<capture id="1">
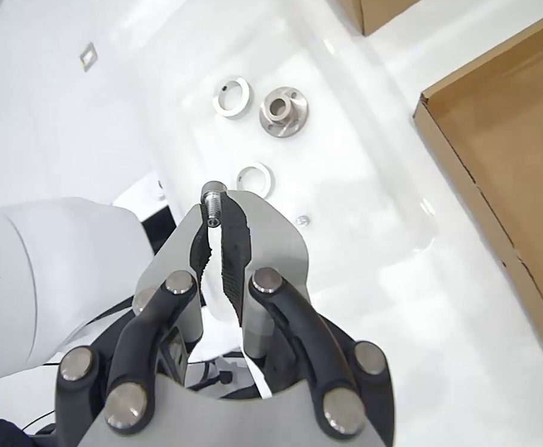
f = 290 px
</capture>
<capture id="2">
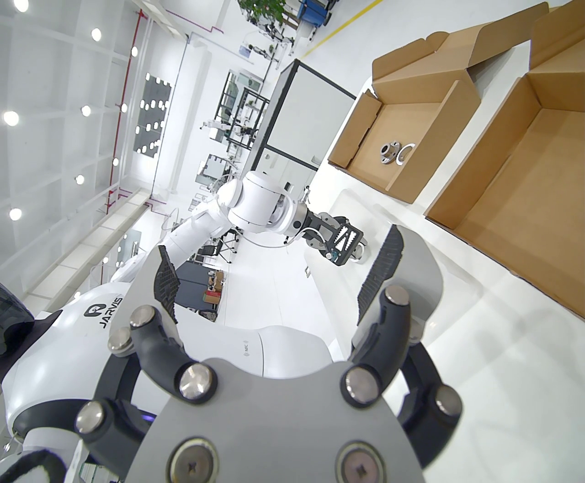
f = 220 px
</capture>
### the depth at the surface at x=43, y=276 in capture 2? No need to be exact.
Its depth is about 159 inches.

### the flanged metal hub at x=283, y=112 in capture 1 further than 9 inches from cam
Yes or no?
yes

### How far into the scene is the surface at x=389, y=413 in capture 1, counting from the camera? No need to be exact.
It's 3 inches away.

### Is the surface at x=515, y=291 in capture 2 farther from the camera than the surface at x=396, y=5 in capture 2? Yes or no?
no

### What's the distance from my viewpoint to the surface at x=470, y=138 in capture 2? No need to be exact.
It's about 14 inches away.

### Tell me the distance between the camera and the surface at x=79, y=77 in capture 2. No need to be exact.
Estimated at 139 inches.

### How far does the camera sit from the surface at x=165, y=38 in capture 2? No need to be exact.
190 inches.

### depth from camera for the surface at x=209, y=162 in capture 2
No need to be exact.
It's 212 inches away.

